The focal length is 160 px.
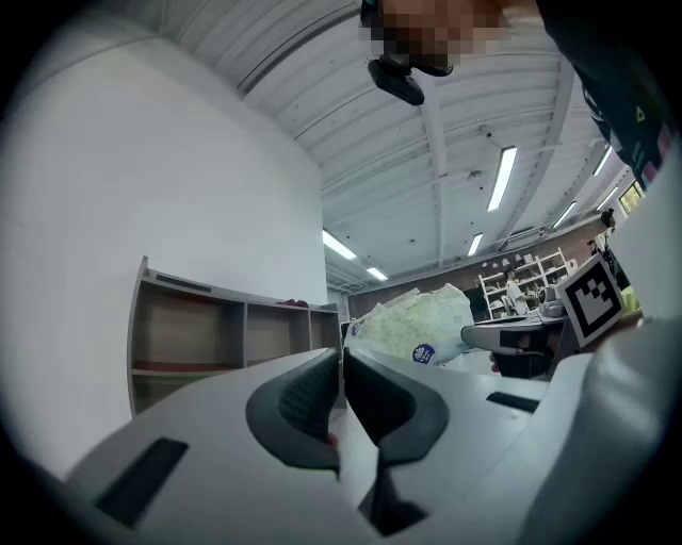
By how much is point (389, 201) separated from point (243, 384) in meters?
2.610

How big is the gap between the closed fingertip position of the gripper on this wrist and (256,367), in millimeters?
65

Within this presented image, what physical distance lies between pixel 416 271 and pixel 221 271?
500.1 cm

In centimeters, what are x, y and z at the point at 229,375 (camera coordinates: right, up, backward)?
(-5.4, -5.1, -6.1)

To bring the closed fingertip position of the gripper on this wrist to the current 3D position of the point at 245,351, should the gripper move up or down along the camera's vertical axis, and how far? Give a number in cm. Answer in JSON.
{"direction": "down", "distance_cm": 21.1}

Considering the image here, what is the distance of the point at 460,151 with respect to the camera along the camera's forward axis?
1505 millimetres

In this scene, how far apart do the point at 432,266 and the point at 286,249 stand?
15.245 ft

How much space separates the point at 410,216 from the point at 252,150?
8.353ft

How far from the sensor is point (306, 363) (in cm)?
8.1

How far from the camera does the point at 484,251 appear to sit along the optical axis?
3.661 meters

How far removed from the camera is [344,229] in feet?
9.125

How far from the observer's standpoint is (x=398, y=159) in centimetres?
164.8

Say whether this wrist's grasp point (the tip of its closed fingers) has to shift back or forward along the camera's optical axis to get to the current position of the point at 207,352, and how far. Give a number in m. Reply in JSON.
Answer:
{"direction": "forward", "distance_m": 0.306}

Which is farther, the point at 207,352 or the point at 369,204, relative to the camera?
the point at 369,204

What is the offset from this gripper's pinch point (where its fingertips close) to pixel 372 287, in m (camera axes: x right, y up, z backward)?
(0.979, -0.470, -4.926)

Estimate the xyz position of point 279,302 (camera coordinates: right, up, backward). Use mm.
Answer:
(-265, -135, -662)

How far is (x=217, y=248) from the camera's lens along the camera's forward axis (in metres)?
0.564

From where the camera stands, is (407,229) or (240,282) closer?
(240,282)

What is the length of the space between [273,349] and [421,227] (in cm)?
317.6

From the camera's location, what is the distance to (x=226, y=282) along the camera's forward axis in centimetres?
56.5

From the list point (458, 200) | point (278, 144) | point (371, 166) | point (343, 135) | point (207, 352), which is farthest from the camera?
point (458, 200)

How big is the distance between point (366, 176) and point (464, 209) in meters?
2.014

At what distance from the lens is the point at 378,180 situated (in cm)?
193.3

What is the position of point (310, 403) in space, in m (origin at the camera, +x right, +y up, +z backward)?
(-0.017, -0.075, -0.075)

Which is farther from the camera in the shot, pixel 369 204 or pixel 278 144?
pixel 369 204

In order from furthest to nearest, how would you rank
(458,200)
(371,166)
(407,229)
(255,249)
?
(407,229), (458,200), (371,166), (255,249)

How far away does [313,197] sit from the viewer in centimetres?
140.9
